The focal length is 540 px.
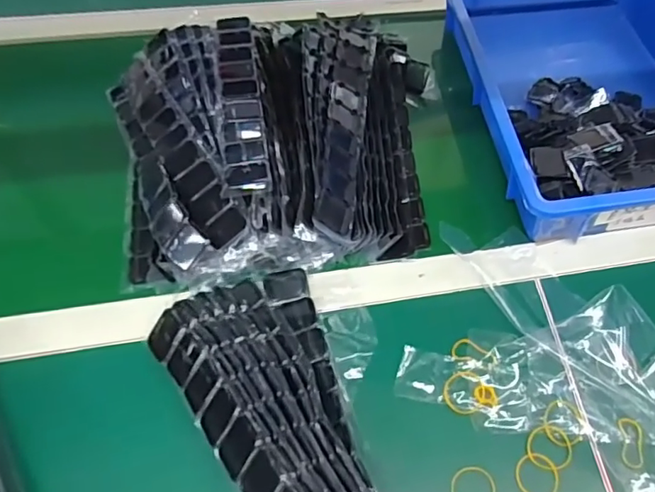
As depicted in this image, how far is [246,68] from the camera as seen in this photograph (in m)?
0.630

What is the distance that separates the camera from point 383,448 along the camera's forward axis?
1.407 ft

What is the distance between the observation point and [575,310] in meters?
0.463

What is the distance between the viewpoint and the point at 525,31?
710mm

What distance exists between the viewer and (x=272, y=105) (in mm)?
586

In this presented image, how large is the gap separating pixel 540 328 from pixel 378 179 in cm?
21.9

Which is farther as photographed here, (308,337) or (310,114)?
(310,114)

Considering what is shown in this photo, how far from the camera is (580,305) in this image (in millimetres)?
464

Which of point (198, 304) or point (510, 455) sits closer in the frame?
point (510, 455)

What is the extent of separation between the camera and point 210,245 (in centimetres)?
49.5

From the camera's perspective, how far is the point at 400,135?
604 millimetres

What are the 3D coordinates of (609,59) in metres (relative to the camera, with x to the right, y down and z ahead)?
(0.394, -0.262, 0.685)

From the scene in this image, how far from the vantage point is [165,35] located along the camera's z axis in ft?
2.228

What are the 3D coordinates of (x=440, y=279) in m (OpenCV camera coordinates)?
(0.106, 0.031, 0.488)

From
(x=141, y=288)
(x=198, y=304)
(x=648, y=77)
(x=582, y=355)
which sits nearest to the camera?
(x=582, y=355)

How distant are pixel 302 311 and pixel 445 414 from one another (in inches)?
6.05

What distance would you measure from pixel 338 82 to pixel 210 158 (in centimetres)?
16.6

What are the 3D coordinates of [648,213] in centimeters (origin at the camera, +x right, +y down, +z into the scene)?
(31.9, -3.2, 48.2)

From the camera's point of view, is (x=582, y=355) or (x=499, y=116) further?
(x=499, y=116)

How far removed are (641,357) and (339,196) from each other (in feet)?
1.015

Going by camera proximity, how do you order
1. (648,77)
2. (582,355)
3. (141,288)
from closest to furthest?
(582,355)
(141,288)
(648,77)

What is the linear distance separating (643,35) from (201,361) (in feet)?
2.226

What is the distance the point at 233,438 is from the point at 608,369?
305 mm
